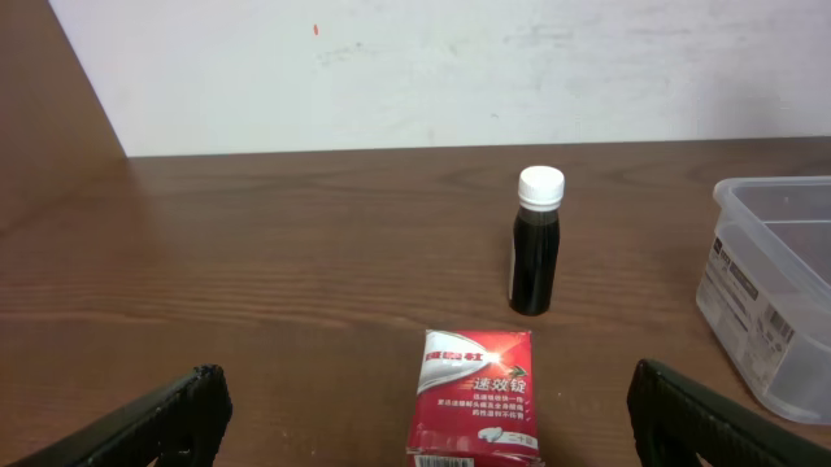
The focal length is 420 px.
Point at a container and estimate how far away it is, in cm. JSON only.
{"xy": [762, 299], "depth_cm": 23.3}
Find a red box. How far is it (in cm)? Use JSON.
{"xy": [474, 420], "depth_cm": 19.7}
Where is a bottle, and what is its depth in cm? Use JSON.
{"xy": [535, 225], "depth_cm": 28.8}
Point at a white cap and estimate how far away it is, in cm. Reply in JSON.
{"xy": [540, 179], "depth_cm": 27.4}
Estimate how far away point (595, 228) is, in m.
0.42
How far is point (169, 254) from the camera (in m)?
0.43
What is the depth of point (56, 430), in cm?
27.3
